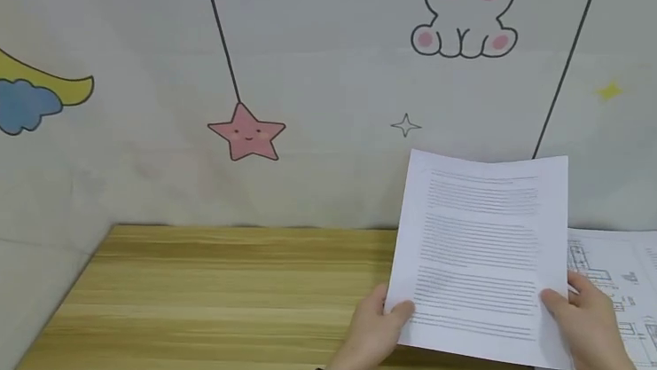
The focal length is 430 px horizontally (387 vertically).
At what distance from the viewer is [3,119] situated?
1.888 feet

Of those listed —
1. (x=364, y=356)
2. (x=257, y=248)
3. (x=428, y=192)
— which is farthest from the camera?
(x=257, y=248)

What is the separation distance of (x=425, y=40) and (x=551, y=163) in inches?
9.26

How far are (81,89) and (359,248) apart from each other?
18.19 inches

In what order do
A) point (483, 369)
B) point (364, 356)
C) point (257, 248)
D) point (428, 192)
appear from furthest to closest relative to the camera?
point (257, 248) → point (428, 192) → point (483, 369) → point (364, 356)

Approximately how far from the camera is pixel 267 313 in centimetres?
57.9

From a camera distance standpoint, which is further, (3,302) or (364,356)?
(3,302)

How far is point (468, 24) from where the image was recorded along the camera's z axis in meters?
0.509

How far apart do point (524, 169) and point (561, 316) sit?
219mm

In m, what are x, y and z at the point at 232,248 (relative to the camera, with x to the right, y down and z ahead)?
(-0.155, 0.114, 0.701)

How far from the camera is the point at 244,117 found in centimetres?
59.8

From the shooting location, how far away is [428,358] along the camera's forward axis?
0.507 metres

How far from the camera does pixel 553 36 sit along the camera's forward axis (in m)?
0.501

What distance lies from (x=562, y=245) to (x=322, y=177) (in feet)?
1.134

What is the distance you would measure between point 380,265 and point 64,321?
0.452 metres

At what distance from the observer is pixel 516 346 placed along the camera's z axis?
1.506 feet

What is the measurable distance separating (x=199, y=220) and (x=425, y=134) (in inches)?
16.12

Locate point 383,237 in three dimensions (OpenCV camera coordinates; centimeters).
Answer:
(9.3, 9.8, 72.0)

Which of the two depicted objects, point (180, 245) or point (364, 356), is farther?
point (180, 245)

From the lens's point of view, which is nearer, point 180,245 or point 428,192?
point 428,192

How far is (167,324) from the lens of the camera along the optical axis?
0.574m

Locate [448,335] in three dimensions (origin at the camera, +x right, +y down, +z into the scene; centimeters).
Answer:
(13.9, 19.2, 47.6)

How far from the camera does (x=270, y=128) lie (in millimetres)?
609
